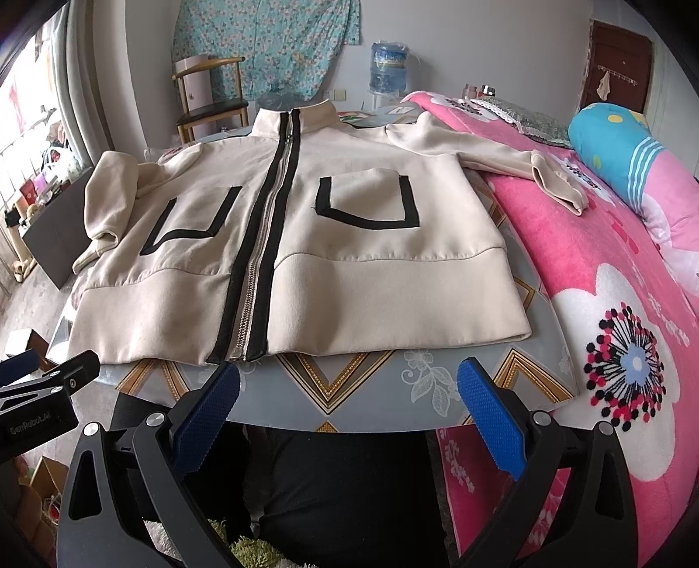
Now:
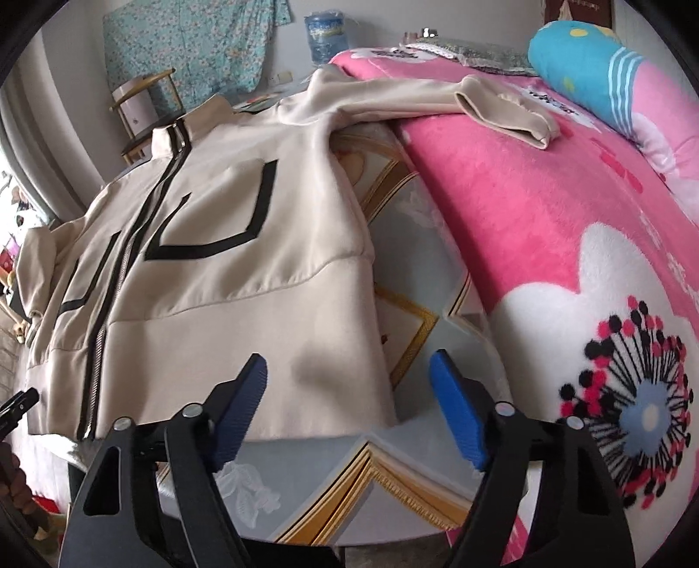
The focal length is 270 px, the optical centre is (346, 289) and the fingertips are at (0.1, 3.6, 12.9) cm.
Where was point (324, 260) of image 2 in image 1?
[485, 247]
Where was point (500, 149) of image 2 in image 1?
[554, 211]
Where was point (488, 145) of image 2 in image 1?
[547, 207]
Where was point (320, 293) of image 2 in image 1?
[485, 266]
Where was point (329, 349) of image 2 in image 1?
[496, 295]
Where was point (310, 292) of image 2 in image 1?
[477, 264]
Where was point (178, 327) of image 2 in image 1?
[371, 270]
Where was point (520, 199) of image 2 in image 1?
[565, 243]
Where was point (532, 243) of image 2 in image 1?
[570, 267]
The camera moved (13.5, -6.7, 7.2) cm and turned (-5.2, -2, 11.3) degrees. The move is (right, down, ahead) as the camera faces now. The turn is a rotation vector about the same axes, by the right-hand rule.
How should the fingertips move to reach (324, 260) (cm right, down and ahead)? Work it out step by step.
Match in image 1: (485, 247)
Lens distortion: too large to triangulate
Estimated depth ≈ 14.7 cm
Right of the camera = (x − centre x) × depth ÷ focal length = (324 − 346) × 14.7 ÷ 270 = -1.2 cm
Down from the camera = (y − centre y) × depth ÷ focal length = (260 − 289) × 14.7 ÷ 270 = -1.6 cm
Offset = (right, down, depth) − fingertips = (-1.2, -1.6, 14.7) − (0.1, 3.6, 12.9) = (-1.3, -5.2, 1.8) cm
Is that point where the fingertips would close? no
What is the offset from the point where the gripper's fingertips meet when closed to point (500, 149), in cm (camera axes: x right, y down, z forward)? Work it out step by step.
Match in image 1: (554, 211)
Lens distortion: too large to triangulate
Estimated depth ≈ 18.1 cm
Right of the camera ≈ 13.2 cm
Down from the camera ≈ -12.1 cm
Offset = (right, down, depth) − fingertips = (13.2, -12.1, 18.1) − (0.1, 3.6, 12.9) = (13.1, -15.7, 5.2) cm
Is that point where the fingertips would close? no
